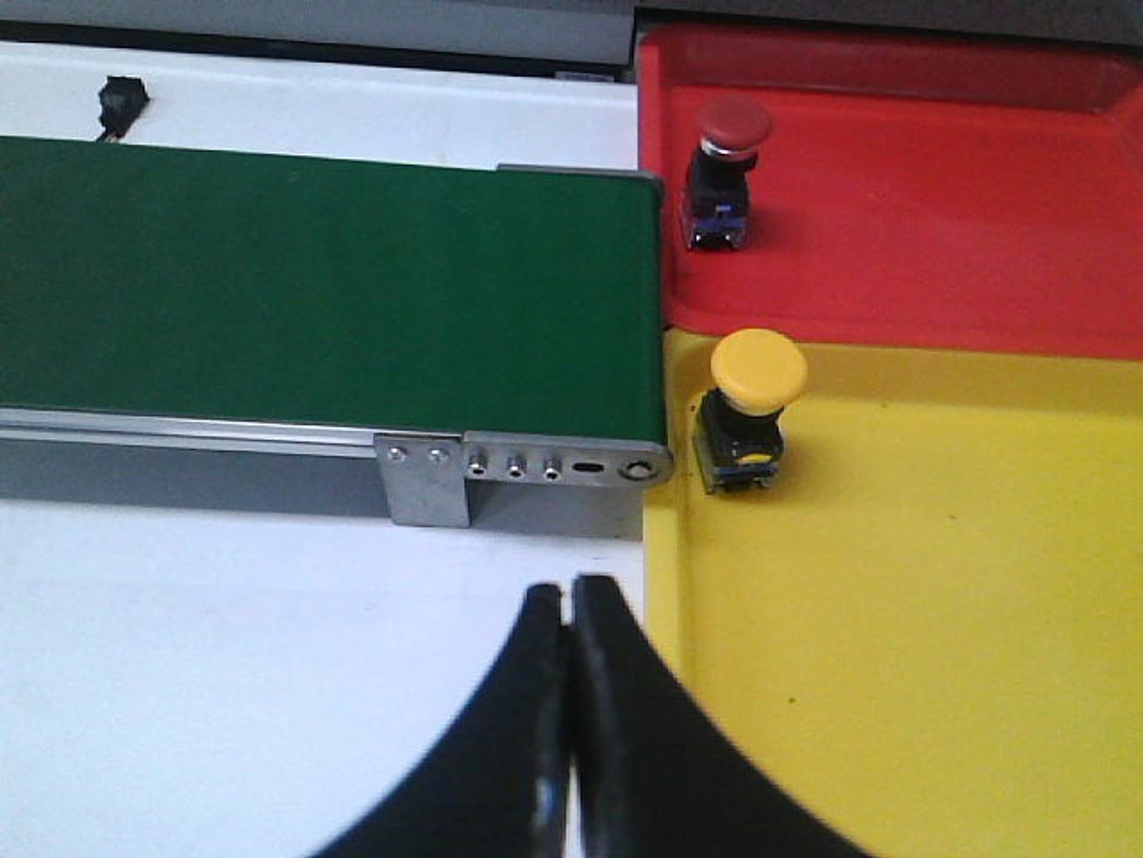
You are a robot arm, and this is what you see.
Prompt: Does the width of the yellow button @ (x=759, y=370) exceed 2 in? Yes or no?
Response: no

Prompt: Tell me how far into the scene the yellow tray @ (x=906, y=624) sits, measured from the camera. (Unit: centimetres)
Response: Looks like 36.1 cm.

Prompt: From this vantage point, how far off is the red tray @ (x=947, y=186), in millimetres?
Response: It's about 521 mm away.

